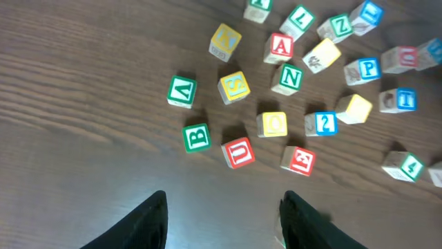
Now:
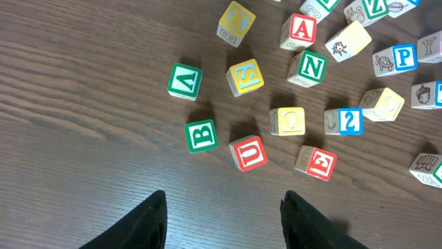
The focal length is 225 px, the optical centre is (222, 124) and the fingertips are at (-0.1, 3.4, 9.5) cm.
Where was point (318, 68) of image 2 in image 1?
[295, 78]
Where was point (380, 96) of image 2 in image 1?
[350, 101]
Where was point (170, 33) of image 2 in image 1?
[168, 51]
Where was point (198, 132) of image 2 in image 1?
[193, 134]
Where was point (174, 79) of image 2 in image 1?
[172, 89]
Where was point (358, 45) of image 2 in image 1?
[329, 59]
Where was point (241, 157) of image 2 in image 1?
[231, 156]
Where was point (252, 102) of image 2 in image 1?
[240, 108]
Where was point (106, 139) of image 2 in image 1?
[112, 143]
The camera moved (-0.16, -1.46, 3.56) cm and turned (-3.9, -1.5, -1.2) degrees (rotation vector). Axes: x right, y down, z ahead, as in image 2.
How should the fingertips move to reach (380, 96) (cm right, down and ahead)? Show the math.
In image 1: (350, 101)
Lens distortion: small
Corrected for the turn = (350, 101) rotated by (3.9, 1.5, 1.2) degrees = (360, 88)
Parallax in x = 360 - 380 = -20 px
Pixels from centre = 360 - 222 = 138 px
Depth = (focal length × move right - pixels from centre × move ahead) / parallax = (225 × (-0.16) - 138 × 3.56) / (-20) = (-36 - 491.28) / (-20) = -527.28 / (-20) = 26.4 cm
Right of the camera ≈ 18.7 cm
Down from the camera ≈ -3.4 cm
From the fingertips = (right, down, depth) - fingertips = (18.7, -3.4, 26.4) - (-0.1, 3.4, 9.5) = (18.8, -6.8, 16.9) cm
If I closed now, would that point be between the fingertips? no
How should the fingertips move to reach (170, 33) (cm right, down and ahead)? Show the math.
In image 1: (168, 51)
Lens distortion: small
Corrected for the turn = (168, 51) rotated by (3.9, 1.5, 1.2) degrees = (175, 33)
Parallax in x = 175 - 170 = 5 px, too small to triangulate
Depth by eye ≈ 25.6 cm
Right of the camera = (x - centre x) × depth / focal length = (170 - 222) × 25.6 / 225 = -5.9 cm
Down from the camera = (y - centre y) × depth / focal length = (33 - 124) × 25.6 / 225 = -10.4 cm
From the fingertips = (right, down, depth) - fingertips = (-5.9, -10.4, 25.6) - (-0.1, 3.4, 9.5) = (-5.8, -13.8, 16.1) cm
If I closed now, would that point be between the fingertips? no
